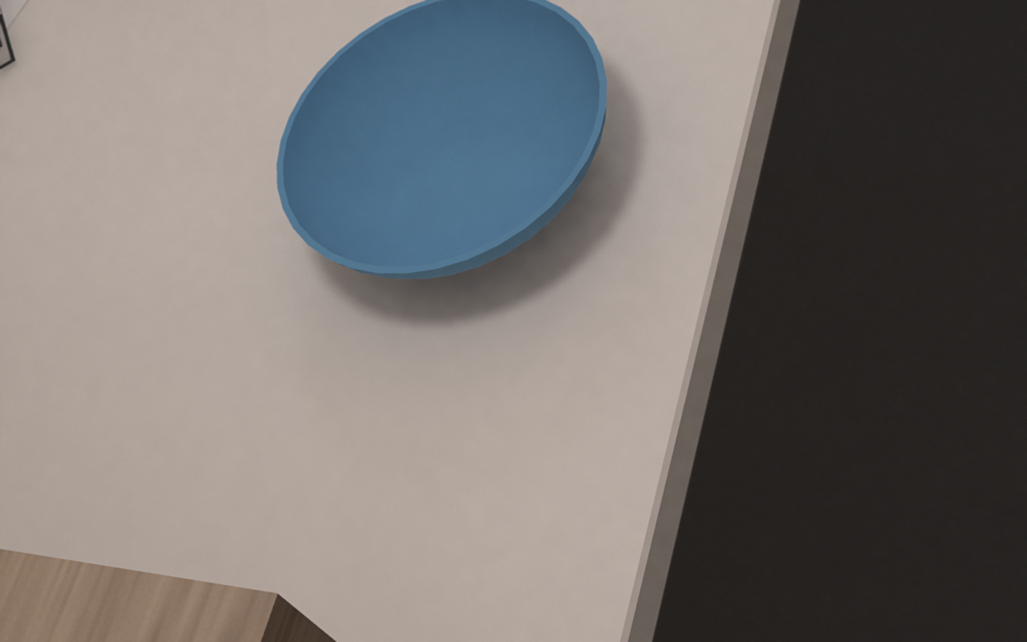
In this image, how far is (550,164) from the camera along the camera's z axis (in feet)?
2.068

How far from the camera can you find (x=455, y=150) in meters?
0.652

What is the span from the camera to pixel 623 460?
0.552 m

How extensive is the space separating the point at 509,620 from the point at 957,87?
3.096ft

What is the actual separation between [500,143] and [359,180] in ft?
0.207

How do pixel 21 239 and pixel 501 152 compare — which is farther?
pixel 21 239

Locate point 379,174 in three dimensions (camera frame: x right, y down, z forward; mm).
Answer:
(-58, -63, 659)

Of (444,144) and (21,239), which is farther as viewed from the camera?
(21,239)

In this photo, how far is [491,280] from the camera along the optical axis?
0.614 metres

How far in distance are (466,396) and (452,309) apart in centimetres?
4.2

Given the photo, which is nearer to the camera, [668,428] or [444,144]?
[668,428]

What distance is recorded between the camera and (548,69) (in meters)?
0.645

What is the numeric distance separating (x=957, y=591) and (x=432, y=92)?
0.638m

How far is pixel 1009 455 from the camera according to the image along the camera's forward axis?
114.6 centimetres

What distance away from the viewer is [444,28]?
2.174 ft

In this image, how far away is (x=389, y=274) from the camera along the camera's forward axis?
0.588 m

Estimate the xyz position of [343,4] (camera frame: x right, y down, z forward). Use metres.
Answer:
(-0.081, -0.152, 0.731)
